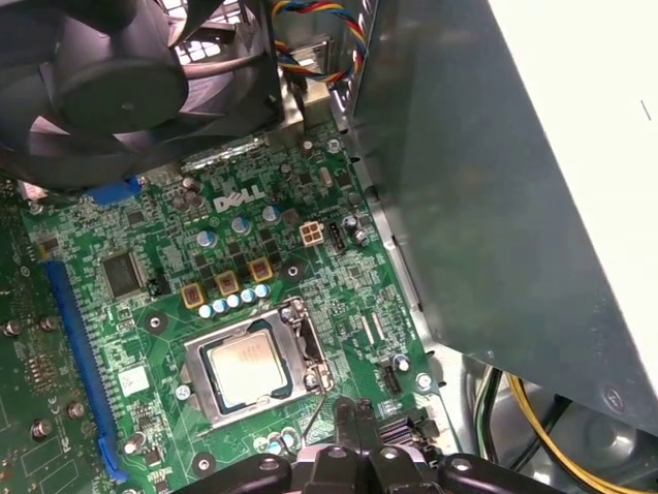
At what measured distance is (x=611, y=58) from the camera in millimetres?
80

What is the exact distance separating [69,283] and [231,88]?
0.135 m

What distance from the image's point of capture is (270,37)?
0.381 ft

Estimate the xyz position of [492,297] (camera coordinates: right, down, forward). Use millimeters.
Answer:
(52, 16, 129)

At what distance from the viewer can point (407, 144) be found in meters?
0.155

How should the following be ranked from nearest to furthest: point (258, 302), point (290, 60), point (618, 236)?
point (618, 236) → point (290, 60) → point (258, 302)

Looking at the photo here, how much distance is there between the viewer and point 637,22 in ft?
0.264

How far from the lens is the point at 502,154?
95 millimetres

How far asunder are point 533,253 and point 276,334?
14.0 cm

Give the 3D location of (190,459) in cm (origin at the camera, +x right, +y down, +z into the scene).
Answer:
(-7.0, 10.7, 20.2)

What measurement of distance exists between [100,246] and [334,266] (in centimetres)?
12.2

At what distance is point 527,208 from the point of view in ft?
0.305

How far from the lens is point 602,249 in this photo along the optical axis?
0.250 ft

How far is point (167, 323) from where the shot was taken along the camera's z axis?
209 millimetres

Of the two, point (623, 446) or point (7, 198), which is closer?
point (7, 198)

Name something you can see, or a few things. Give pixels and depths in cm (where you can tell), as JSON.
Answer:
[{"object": "thin socket lever wire", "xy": [313, 418]}, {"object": "big grey metal box", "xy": [494, 185], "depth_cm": 10.4}, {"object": "black fan", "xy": [102, 61], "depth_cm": 10.5}]

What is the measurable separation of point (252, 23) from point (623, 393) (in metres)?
0.142

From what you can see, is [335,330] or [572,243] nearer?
[572,243]
